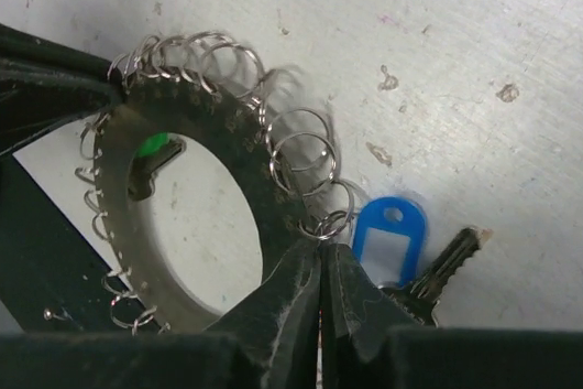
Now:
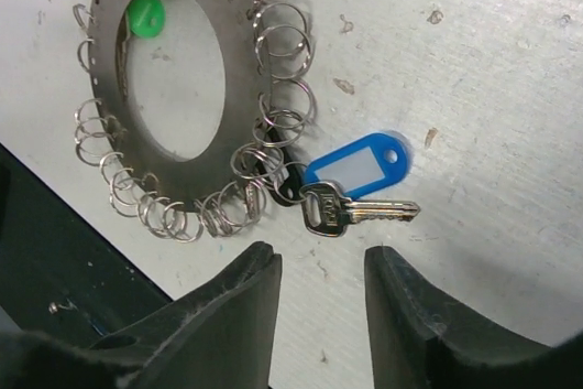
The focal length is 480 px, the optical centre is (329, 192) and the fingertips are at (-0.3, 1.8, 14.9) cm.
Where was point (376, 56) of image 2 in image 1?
[423, 127]
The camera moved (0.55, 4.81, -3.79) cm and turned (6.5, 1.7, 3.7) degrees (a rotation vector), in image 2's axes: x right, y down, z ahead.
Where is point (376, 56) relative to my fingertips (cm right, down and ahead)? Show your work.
Same point in image 1: (423, 127)
Lens distortion: small
With the camera's turn undone = (423, 127) rotated by (-6.5, -1.7, -3.7) degrees = (405, 177)
Parallax in y = 177 - 56 = 121 px
Pixels from centre = 177 - 192 = -15 px
Depth = (focal length × move down - pixels from centre × move ahead) / parallax = (480 × 4.81 - (-15) × (-3.79)) / 121 = (2308.8 - 56.85) / 121 = 2251.95 / 121 = 18.6 cm
Right of the camera = (x - centre x) × depth / focal length = (376 - 329) × 18.6 / 480 = 1.8 cm
Down from the camera = (y - centre y) × depth / focal length = (56 - 192) × 18.6 / 480 = -5.3 cm
Offset = (right, down, depth) - fingertips = (1.8, -5.3, 18.6) - (-0.3, 1.8, 14.9) = (2.1, -7.1, 3.7) cm
Between the fingers? no
